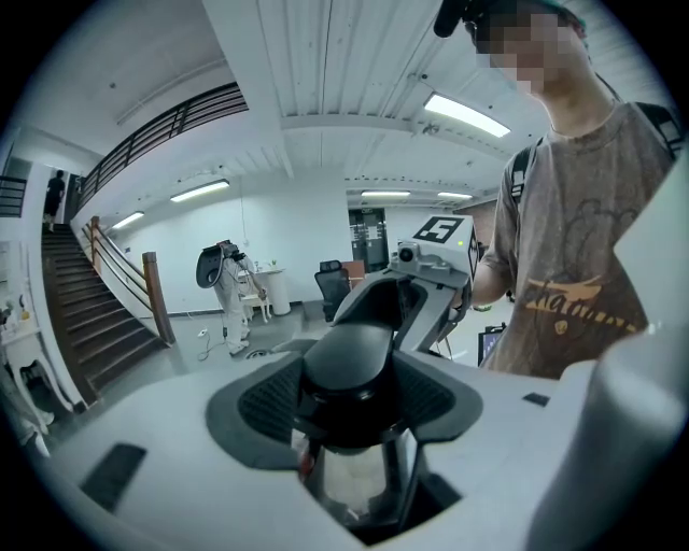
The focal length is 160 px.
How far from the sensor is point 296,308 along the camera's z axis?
2.842 m

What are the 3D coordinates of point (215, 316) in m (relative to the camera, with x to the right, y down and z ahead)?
(-2.457, 0.819, 2.539)

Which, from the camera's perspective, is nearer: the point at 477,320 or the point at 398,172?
the point at 477,320

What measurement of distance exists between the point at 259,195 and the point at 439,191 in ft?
14.810

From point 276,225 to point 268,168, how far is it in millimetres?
1091

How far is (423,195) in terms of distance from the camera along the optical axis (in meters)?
4.344

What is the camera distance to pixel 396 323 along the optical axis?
0.205 metres

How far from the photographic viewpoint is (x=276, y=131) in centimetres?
140.6

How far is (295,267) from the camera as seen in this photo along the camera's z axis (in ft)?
9.484

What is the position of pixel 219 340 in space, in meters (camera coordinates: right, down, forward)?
(-1.654, 0.877, 1.716)

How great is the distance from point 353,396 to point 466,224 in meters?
0.204

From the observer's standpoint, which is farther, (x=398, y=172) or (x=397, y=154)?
(x=398, y=172)

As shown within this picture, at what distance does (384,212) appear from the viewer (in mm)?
5008

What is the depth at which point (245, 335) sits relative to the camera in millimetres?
1842

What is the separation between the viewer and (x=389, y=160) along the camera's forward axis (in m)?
2.705

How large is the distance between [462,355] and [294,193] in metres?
3.531

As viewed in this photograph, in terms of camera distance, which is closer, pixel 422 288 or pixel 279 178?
pixel 422 288
